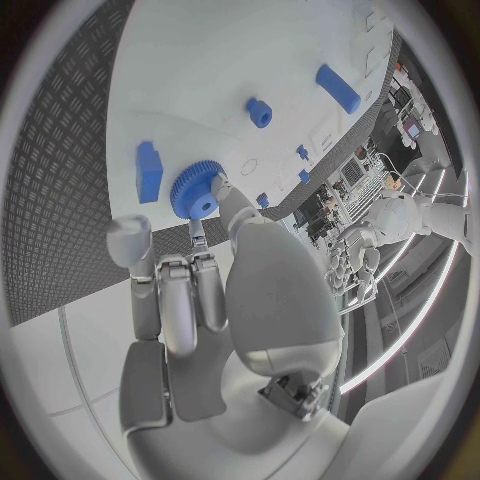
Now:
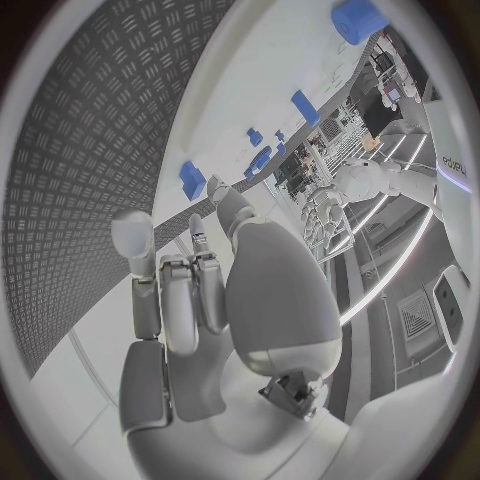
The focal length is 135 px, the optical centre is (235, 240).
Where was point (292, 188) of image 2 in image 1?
[313, 232]
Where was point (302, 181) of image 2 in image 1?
[323, 225]
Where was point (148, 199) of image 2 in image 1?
[98, 185]
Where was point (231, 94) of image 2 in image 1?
out of view
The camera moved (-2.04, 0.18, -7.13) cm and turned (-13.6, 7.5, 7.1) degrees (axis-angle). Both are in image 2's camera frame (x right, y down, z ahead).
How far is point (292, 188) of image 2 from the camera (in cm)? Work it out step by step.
In image 1: (313, 232)
Lens distortion: too large to triangulate
Depth by eye ≈ 177.6 cm
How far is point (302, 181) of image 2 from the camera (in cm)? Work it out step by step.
In image 1: (323, 225)
Lens distortion: too large to triangulate
Depth by eye ≈ 164.9 cm
